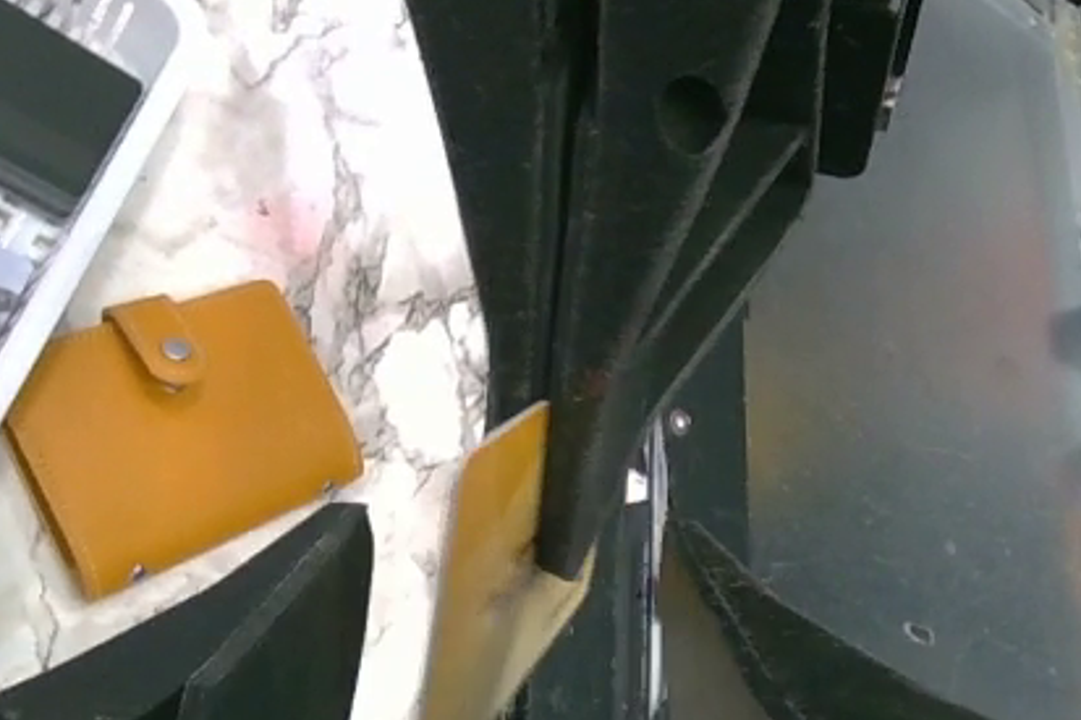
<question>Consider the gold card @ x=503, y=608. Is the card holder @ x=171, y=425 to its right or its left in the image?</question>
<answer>left</answer>
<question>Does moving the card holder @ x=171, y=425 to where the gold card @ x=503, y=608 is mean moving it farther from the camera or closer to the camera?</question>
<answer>closer</answer>
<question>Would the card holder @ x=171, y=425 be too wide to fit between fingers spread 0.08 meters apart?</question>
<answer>yes</answer>
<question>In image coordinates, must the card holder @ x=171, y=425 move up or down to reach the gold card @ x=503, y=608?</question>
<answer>down</answer>
